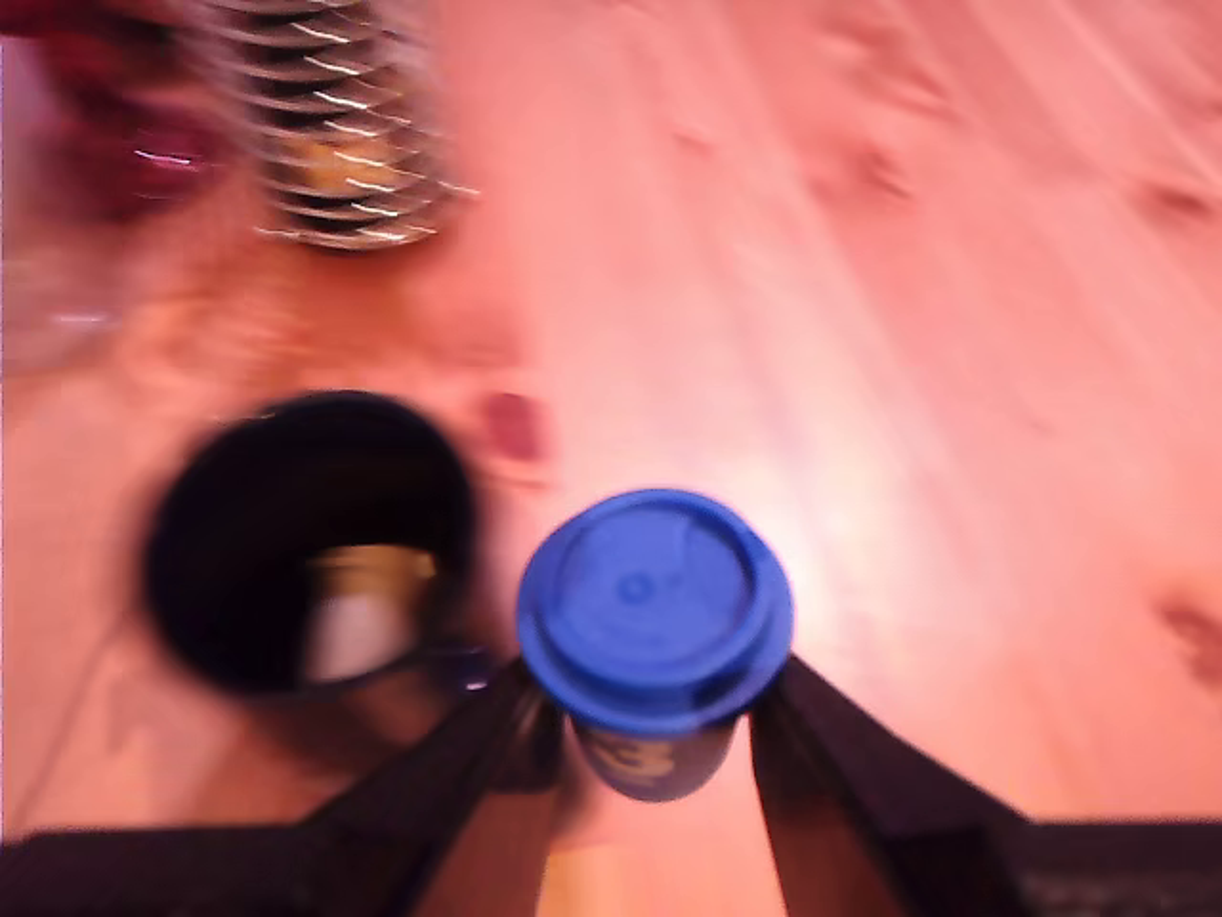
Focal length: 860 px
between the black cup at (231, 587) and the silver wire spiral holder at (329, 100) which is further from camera The silver wire spiral holder.
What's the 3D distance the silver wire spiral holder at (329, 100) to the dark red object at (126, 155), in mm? Roughly 131 mm.
